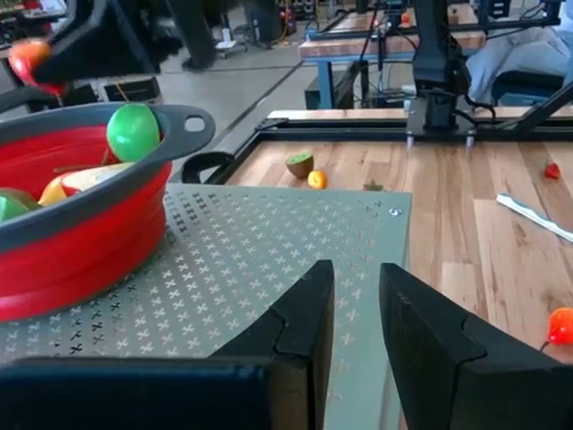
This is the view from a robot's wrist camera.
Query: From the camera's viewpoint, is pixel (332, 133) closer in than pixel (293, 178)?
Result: No.
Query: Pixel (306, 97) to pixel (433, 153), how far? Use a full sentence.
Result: Measured point to point, pixel (306, 97) and pixel (433, 153) are 1820mm apart.
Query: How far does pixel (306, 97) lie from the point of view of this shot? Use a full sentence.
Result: The depth of pixel (306, 97) is 2383mm.
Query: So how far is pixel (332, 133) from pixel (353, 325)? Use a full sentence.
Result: Pixel (353, 325) lies at a distance from pixel (332, 133) of about 627mm.
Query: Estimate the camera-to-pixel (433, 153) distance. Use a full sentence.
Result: The distance from the camera to pixel (433, 153) is 675mm.
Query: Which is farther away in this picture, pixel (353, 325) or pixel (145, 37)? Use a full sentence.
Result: Between pixel (353, 325) and pixel (145, 37), the object deeper in the scene is pixel (145, 37).
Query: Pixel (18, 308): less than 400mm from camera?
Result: Yes.
